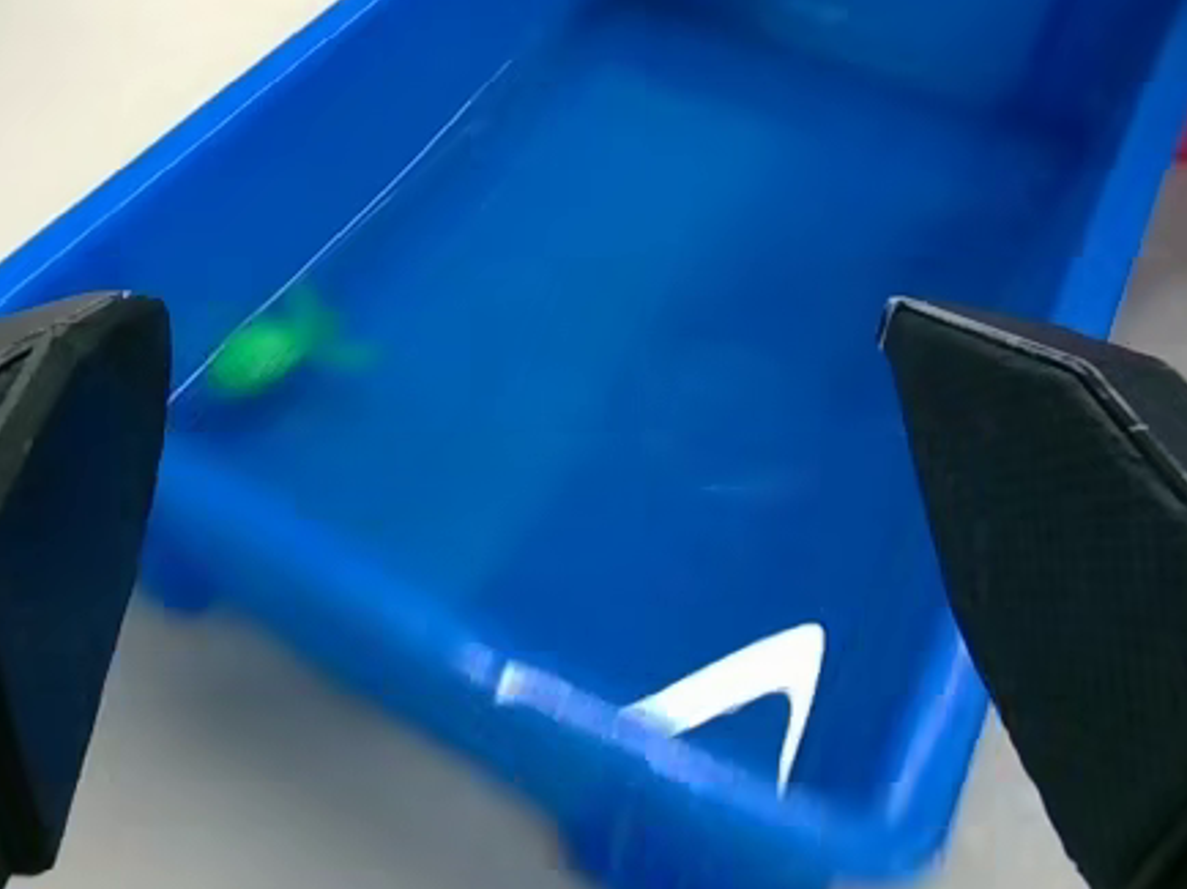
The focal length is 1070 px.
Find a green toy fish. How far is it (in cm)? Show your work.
Position in the image: (291, 335)
Endpoints: (208, 364), (336, 324)
Span in pixels = sqrt((336 - 208)^2 + (364 - 324)^2) = 134 px
Actual span ≈ 3.6 cm
Depth = focal length * actual span / span in pixels = 1070 * 3.6 / 134 = 28.7 cm
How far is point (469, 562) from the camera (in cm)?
24.9
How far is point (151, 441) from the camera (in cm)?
9.0
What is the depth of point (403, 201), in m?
0.317
